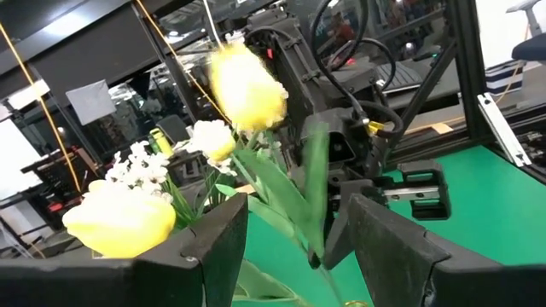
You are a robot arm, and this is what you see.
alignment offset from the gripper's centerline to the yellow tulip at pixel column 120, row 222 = left by 3.2 inches and down by 0.6 inches
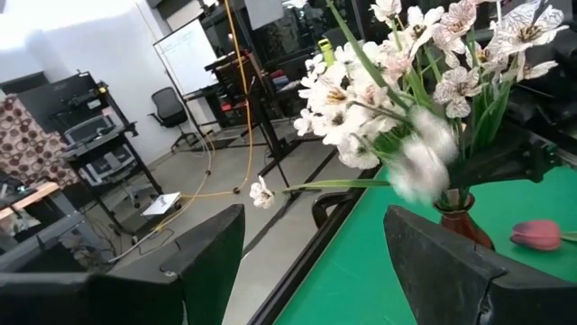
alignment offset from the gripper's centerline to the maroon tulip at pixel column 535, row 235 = right by 11.4 inches and down by 5.8 inches
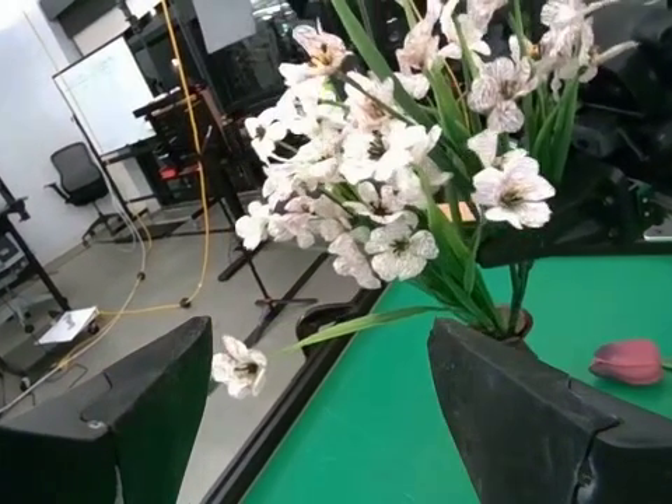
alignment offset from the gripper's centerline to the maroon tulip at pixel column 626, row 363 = right by 10.7 inches and down by 6.0 inches
